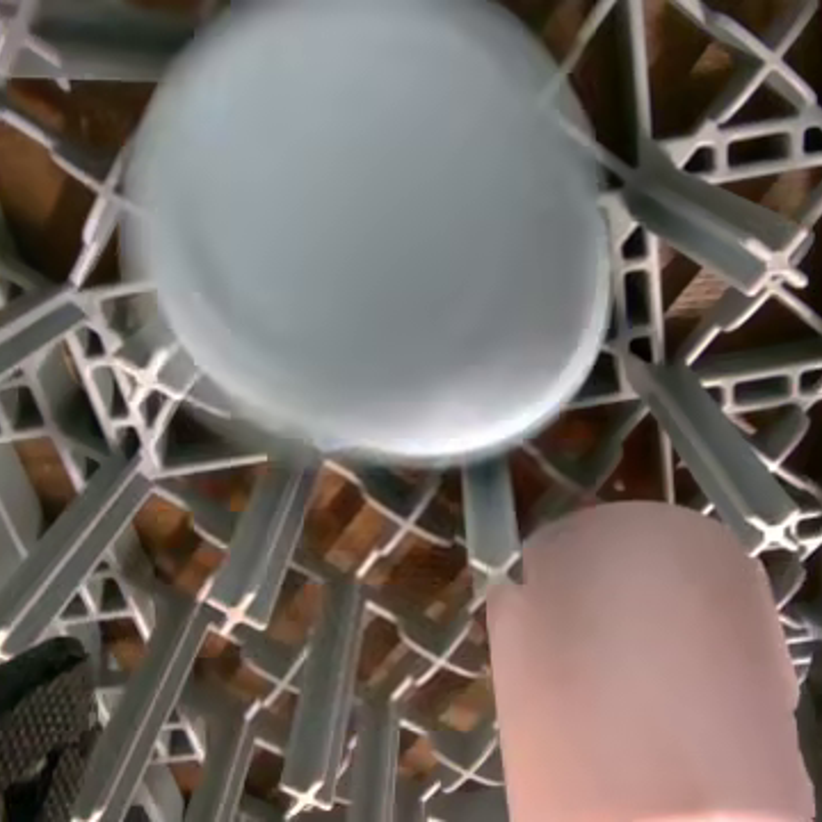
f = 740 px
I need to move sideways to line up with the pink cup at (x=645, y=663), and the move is 4.4 centimetres right.
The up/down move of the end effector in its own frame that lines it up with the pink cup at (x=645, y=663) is 4.6 centimetres down.
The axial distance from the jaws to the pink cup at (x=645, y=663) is 5.2 centimetres.
